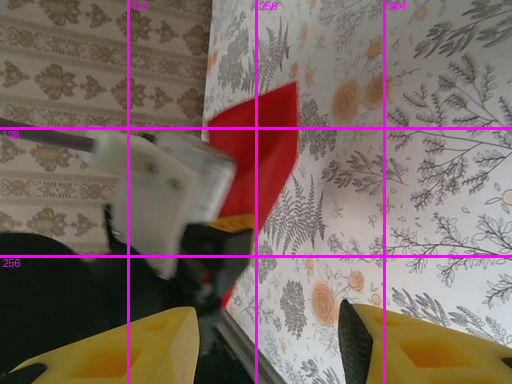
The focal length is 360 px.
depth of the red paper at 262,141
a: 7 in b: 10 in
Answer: b: 10 in
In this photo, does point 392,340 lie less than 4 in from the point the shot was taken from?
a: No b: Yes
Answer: b: Yes
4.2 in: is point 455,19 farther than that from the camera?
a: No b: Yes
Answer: b: Yes
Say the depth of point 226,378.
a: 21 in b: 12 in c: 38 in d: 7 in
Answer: a: 21 in
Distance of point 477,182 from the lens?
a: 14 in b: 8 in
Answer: b: 8 in
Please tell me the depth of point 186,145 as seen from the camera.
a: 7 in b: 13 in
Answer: a: 7 in
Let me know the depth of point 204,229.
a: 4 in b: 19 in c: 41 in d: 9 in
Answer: d: 9 in
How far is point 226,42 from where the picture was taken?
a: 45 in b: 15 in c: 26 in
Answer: c: 26 in
